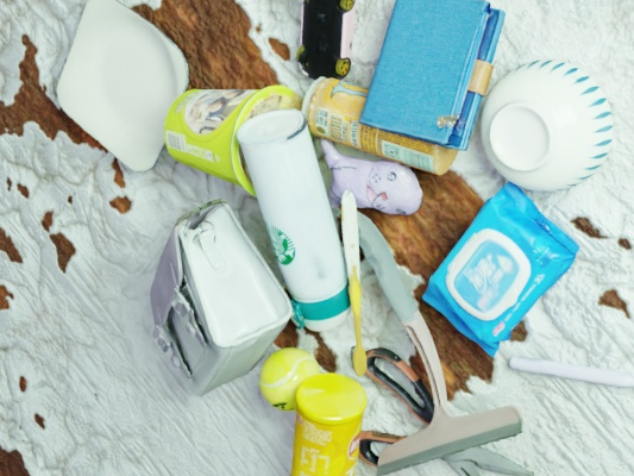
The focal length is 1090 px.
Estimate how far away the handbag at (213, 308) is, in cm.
112.0
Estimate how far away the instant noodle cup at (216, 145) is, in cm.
110.1
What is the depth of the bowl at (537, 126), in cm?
94.2
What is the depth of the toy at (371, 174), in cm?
105.4
